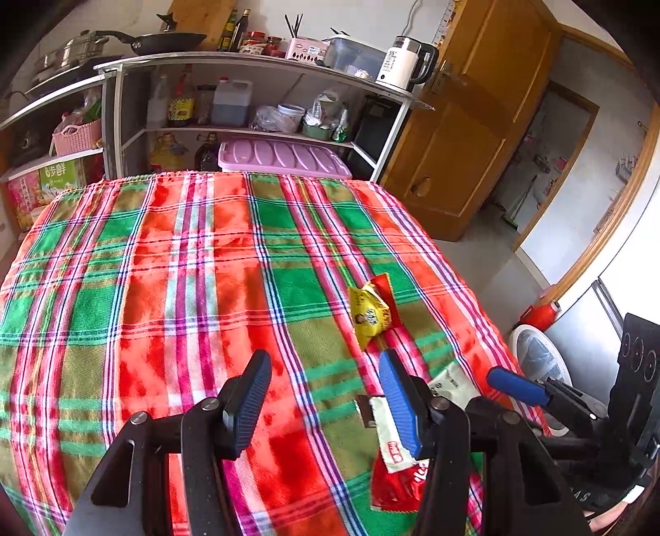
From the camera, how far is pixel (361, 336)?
8.0 in
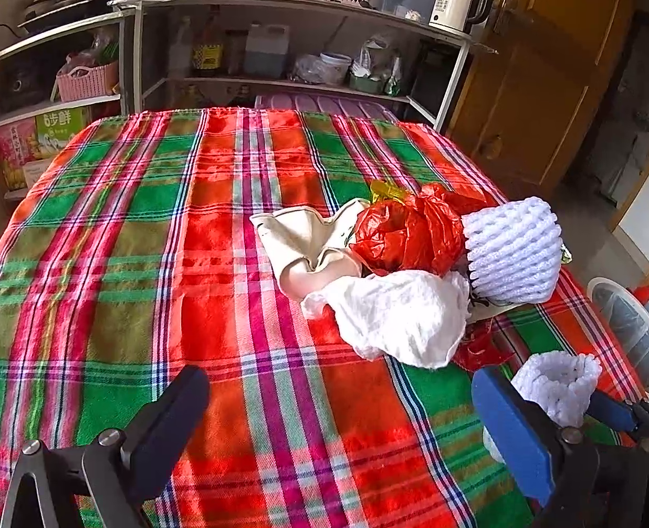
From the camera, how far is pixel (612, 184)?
96.7 in
